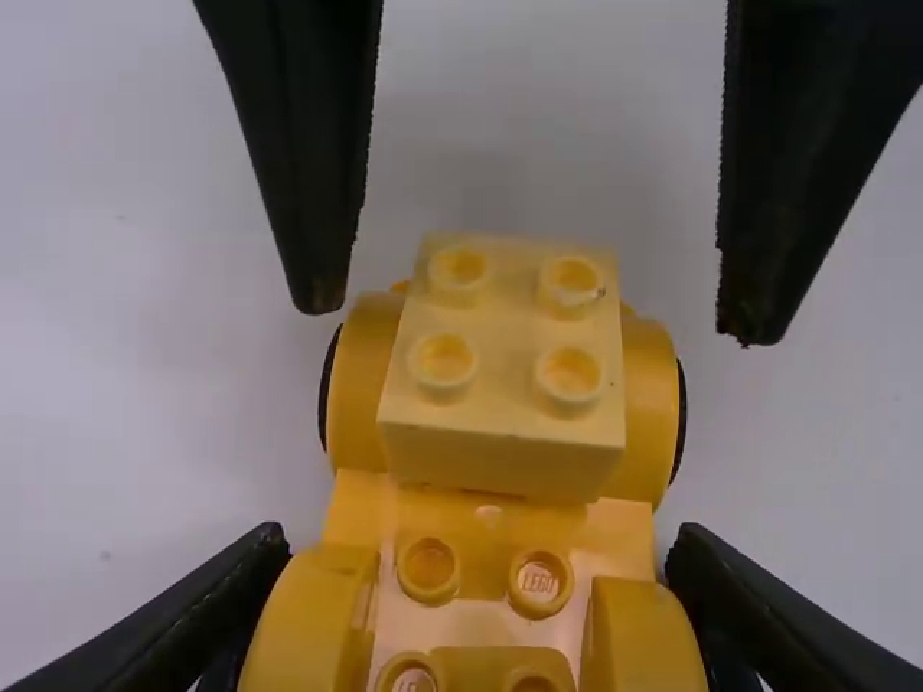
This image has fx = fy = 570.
For the fingers to line up with the pale yellow block at pixel (501, 375), the hand should shift 0.3cm right.
The distance from the camera to the pale yellow block at pixel (501, 375) is 7.8cm.
